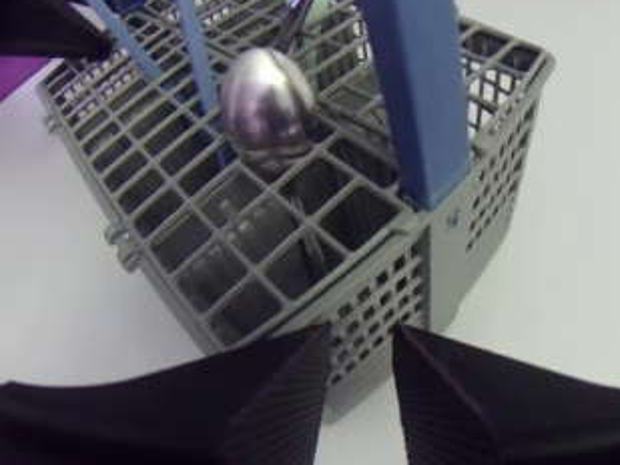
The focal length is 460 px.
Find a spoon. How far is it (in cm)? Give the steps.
Position in the image: (271, 93)
Endpoints: (227, 133), (307, 80)
Apparent span = sqrt((307 - 227)^2 + (133 - 80)^2) = 96 px
Real span ≈ 2.8 cm
Depth = focal length * real span / apparent span = 460 * 2.8 / 96 = 13.4 cm
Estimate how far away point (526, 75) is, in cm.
14.3
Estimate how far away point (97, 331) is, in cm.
24.2
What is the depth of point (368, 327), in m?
0.133
